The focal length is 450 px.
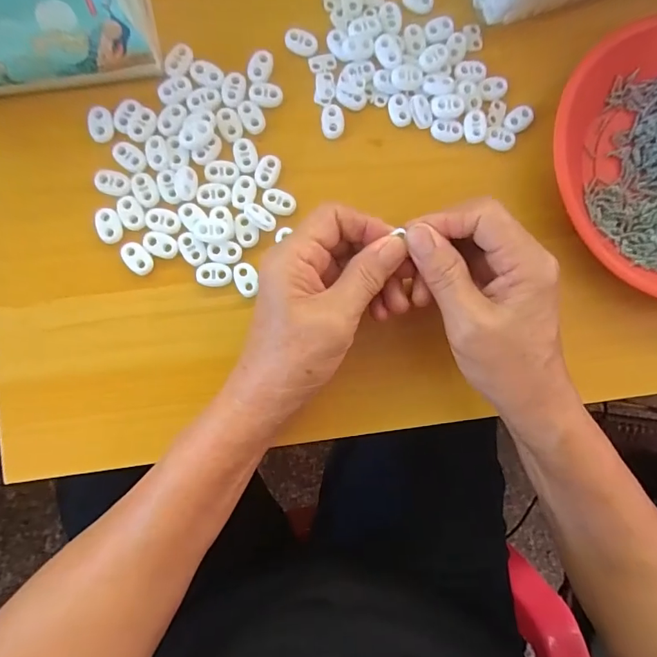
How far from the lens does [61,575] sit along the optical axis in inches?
9.49

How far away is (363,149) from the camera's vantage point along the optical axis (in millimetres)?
312

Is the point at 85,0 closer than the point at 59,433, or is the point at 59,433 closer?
the point at 85,0

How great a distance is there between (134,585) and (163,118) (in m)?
0.28

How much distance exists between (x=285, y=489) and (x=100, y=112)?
0.69 m

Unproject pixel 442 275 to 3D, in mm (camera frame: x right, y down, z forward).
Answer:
(61, -29, 242)

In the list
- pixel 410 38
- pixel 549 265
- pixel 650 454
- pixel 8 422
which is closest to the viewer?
pixel 549 265

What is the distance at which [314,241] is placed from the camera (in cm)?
24.5

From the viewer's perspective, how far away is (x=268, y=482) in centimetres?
81.4

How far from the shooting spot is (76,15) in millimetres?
247

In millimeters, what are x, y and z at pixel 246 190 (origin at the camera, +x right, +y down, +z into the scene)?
(-54, -91, 299)

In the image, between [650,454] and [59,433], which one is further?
[650,454]

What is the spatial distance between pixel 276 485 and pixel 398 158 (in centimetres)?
66.0

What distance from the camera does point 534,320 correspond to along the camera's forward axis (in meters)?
0.23

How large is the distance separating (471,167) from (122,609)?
1.135 ft

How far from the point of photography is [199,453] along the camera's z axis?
24.0cm

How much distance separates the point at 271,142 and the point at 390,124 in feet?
0.27

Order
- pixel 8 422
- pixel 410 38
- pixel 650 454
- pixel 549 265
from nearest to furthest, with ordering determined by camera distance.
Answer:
pixel 549 265, pixel 8 422, pixel 410 38, pixel 650 454

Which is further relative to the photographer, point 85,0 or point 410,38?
point 410,38

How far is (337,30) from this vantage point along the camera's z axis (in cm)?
30.6

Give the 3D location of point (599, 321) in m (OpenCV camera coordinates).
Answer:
(0.207, -0.006, 0.343)

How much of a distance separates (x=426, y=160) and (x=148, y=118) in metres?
0.19

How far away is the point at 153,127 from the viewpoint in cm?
29.4
